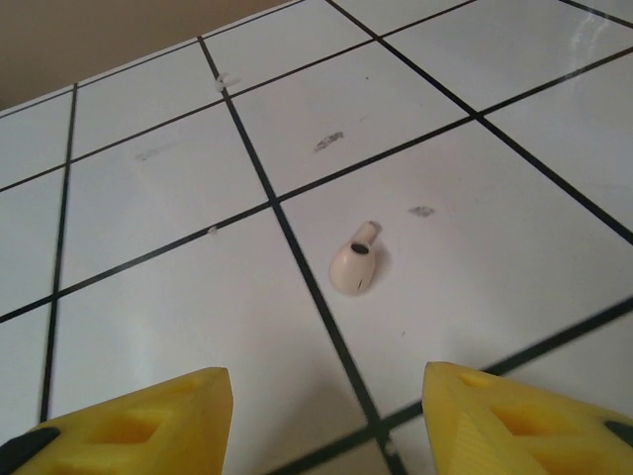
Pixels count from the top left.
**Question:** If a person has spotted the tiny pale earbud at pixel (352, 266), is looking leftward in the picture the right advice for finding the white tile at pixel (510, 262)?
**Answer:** no

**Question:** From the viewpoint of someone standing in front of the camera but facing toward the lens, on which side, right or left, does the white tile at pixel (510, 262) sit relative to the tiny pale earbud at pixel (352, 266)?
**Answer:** left

